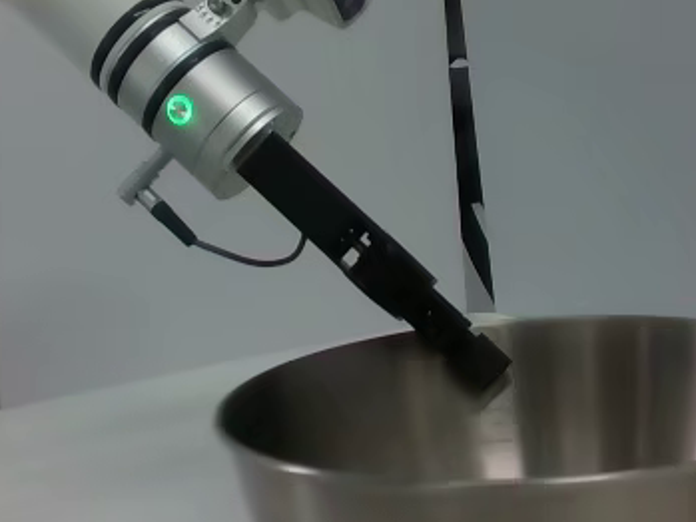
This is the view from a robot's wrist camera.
The point at [62, 94] vs the point at [206, 36]: how much deeper into the scene is the first in centimeters?
32.9 centimetres
Estimate the real-world distance between the point at [477, 126] and the point at [607, 42]. Measure in centimeters.
18.1 centimetres
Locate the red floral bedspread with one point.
not in view
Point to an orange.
orange not visible
